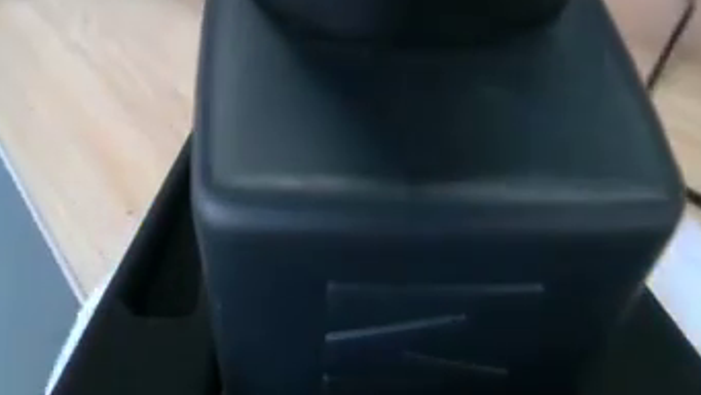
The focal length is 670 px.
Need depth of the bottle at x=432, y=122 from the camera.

5.7 cm.

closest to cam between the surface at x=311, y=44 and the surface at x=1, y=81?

The surface at x=311, y=44.

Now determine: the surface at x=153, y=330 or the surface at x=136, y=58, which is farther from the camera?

The surface at x=136, y=58.

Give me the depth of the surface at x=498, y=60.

6.1 cm.

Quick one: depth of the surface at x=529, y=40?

6.3 cm.

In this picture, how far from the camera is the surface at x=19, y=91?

61.6 cm.

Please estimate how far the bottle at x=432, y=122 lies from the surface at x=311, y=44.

1.4 cm.

